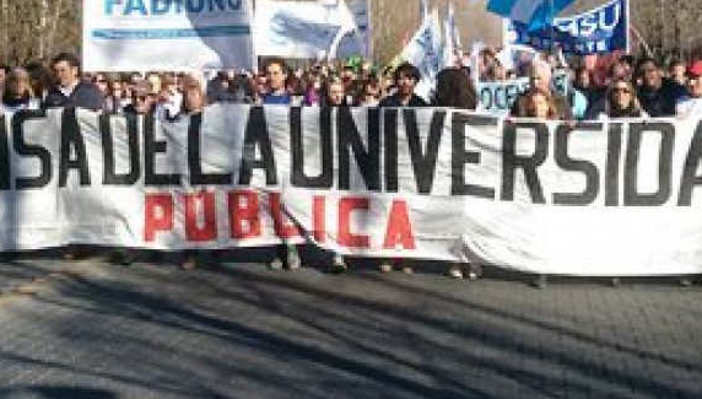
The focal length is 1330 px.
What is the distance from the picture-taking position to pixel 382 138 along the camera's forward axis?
11.4 m

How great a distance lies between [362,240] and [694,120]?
2.89 metres

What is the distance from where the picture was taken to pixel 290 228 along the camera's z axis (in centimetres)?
1152

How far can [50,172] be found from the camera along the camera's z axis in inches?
469

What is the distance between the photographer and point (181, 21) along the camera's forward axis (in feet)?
42.5

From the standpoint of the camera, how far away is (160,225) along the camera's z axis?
11.8 metres

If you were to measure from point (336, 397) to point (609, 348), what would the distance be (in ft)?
7.26

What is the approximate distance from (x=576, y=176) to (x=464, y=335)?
108 inches

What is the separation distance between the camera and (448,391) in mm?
7314

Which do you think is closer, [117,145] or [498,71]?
[117,145]

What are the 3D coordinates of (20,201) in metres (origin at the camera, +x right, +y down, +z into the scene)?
(-3.01, 0.03, 11.93)

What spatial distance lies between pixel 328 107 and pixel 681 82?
182 inches

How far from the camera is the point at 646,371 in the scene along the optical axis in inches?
310

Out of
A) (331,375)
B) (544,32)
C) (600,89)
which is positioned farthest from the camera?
(544,32)

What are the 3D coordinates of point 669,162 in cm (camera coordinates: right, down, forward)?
(258, -31, 1097)

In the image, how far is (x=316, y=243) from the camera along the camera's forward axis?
449 inches

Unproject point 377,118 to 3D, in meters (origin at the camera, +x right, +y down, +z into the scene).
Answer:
(0.22, -0.70, 11.40)

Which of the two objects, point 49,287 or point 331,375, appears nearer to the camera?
point 331,375

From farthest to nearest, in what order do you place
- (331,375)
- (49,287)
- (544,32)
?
(544,32)
(49,287)
(331,375)

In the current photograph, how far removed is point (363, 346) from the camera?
8356 millimetres

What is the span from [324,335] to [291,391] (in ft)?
4.81

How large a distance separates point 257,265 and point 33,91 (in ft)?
11.6

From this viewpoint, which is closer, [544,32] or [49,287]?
[49,287]
